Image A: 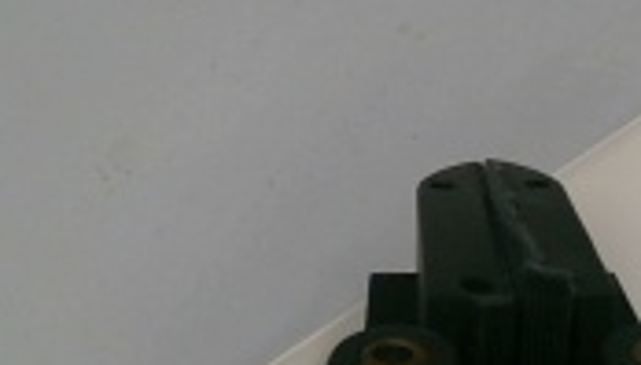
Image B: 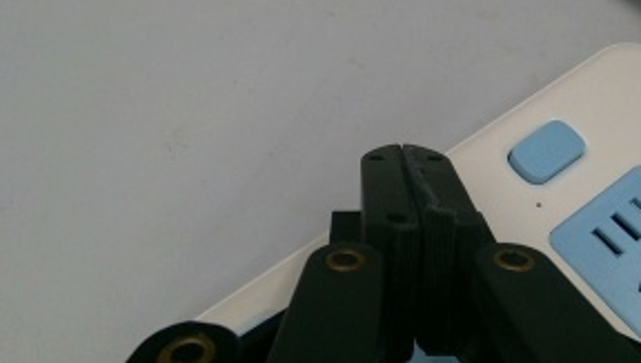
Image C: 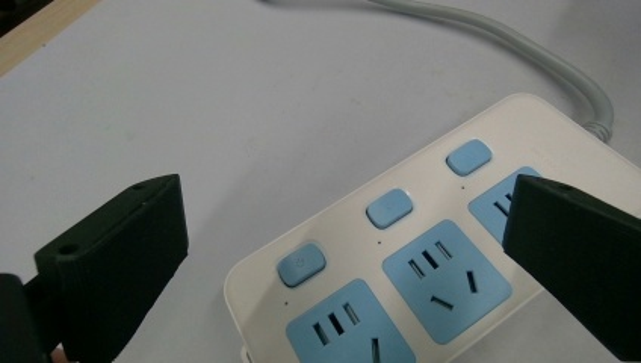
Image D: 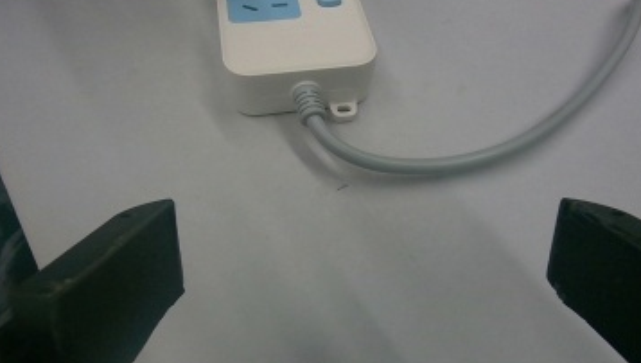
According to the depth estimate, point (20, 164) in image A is 17.3 cm from the camera.
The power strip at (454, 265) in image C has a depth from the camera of 11.9 cm.
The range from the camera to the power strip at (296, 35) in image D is 17.7 cm.
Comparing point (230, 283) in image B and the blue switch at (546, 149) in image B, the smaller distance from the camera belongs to the blue switch at (546, 149) in image B.
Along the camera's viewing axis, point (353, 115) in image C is 18.7 cm out.
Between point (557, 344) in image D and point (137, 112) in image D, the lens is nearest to point (557, 344) in image D.
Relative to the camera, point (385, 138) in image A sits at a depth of 15.6 cm.
